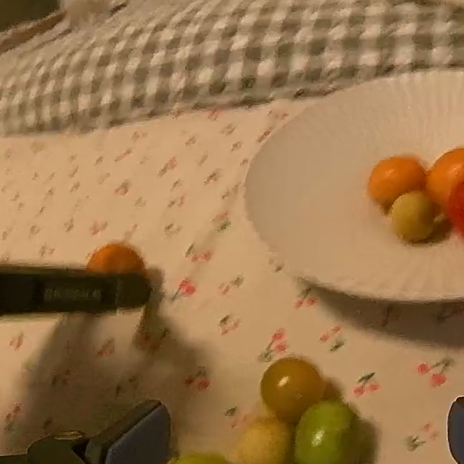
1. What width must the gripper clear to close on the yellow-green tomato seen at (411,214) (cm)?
2.4 centimetres
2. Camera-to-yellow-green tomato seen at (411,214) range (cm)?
27.5 centimetres
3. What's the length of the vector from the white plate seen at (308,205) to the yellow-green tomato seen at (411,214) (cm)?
6.6 centimetres
